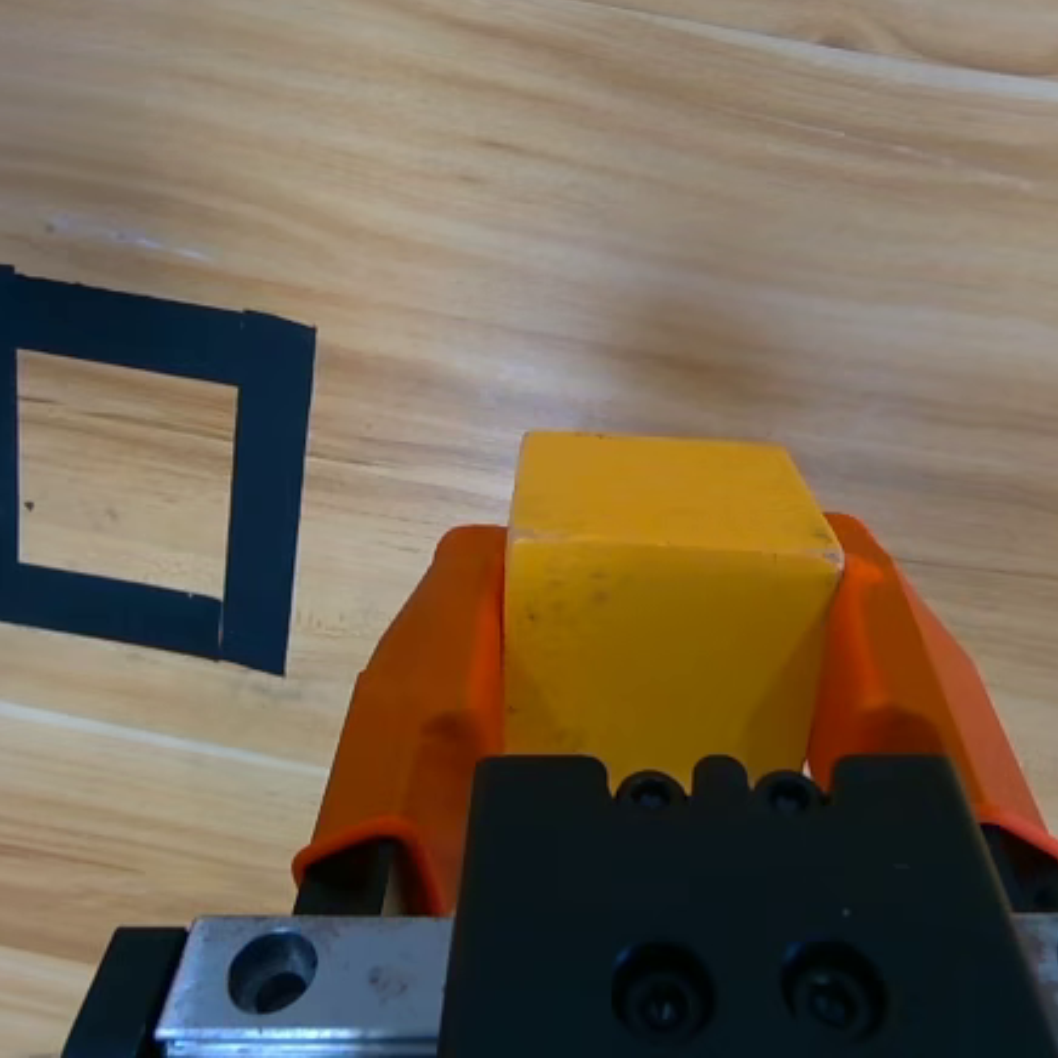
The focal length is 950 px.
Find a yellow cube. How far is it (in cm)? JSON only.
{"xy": [673, 561], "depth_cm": 12.1}
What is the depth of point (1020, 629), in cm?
25.5
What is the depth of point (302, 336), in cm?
24.8
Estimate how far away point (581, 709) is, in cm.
13.1
